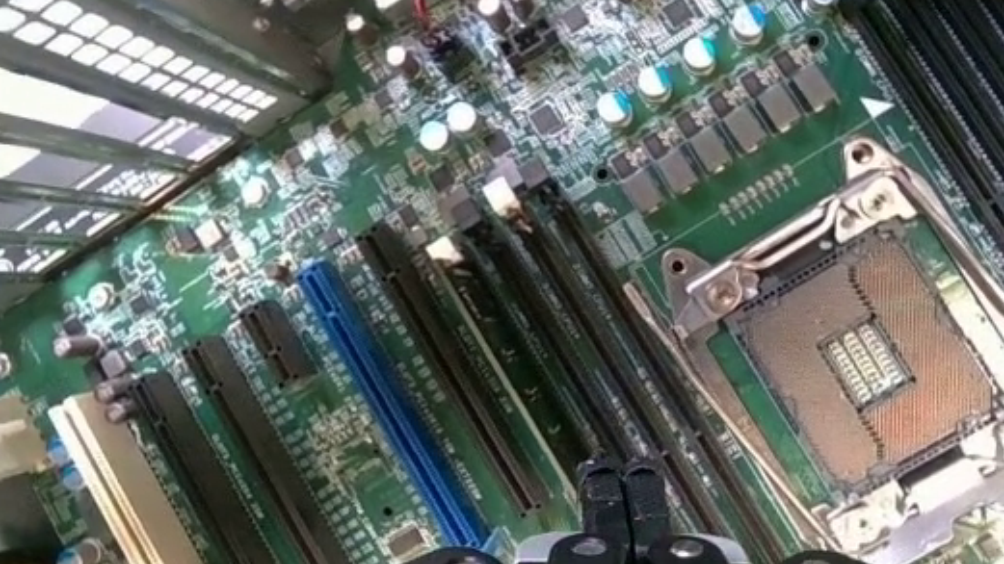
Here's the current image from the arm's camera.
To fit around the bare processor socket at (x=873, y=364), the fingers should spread 0.048 m.
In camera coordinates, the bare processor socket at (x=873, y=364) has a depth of 0.198 m.
